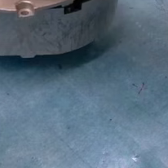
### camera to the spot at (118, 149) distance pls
12.1 centimetres

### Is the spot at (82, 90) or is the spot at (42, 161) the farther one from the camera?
the spot at (82, 90)

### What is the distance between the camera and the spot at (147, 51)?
16.1 centimetres

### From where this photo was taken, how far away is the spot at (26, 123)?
12.3 centimetres

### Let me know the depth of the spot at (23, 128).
12.1 centimetres

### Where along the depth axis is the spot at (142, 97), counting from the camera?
14.0 centimetres

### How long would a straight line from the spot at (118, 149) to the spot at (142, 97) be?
2.9 centimetres

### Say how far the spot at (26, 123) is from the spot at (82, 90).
2.9 centimetres

